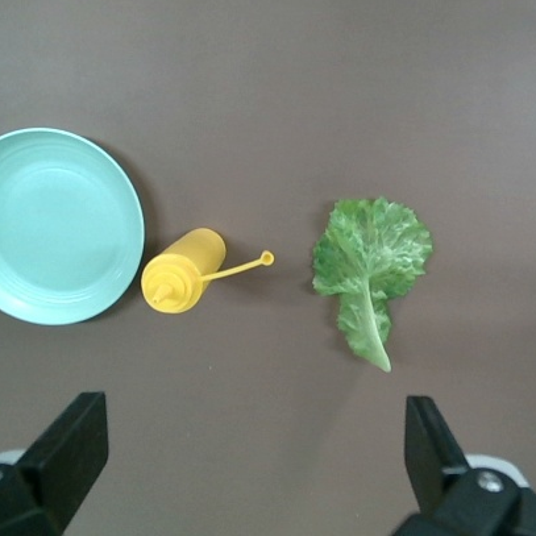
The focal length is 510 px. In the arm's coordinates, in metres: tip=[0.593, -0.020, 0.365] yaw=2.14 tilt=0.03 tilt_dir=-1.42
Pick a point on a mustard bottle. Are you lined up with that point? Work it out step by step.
Mustard bottle: at (185, 270)
Where the gripper would land: (289, 242)
Offset right in the picture ≈ -0.075 m
Offset up in the picture ≈ -0.001 m
Picture right, in the arm's axes = (cos(yaw), sin(yaw)) = (cos(2.14), sin(2.14)) = (-0.539, 0.842)
Picture up, in the arm's axes = (-sin(yaw), cos(yaw)) = (-0.842, -0.539)
Move = offset right · picture right + offset up · picture up = -0.075 · (-0.539, 0.842) + (-0.001) · (-0.842, -0.539) = (0.041, -0.063) m
Target = tip + move = (0.593, -0.020) + (0.041, -0.063) = (0.634, -0.083) m
Length of the move = √(0.041² + (-0.063)²) = 0.075 m
Lined up (within 0.02 m)? 0.075 ≥ 0.02, so no
